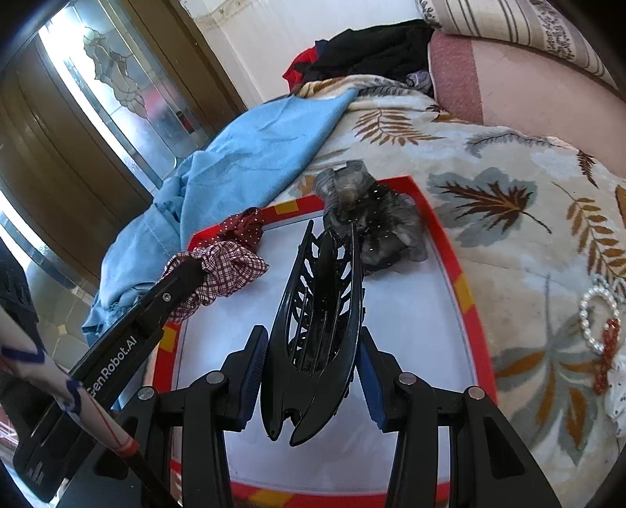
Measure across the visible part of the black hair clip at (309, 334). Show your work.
Actual size ≈ 3.9 cm
Endpoints: (272, 327), (357, 344)
Apparent size = sqrt((357 - 272)^2 + (344 - 327)^2) = 87 px
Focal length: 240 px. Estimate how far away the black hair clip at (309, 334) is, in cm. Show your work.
Depth = focal length * actual size / apparent size = 240 * 3.9 / 87 = 10.8 cm
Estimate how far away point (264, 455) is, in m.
0.136
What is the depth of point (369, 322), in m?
0.172
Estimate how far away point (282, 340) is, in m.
0.103
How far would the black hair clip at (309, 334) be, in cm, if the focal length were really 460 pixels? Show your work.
Depth = focal length * actual size / apparent size = 460 * 3.9 / 87 = 20.6 cm
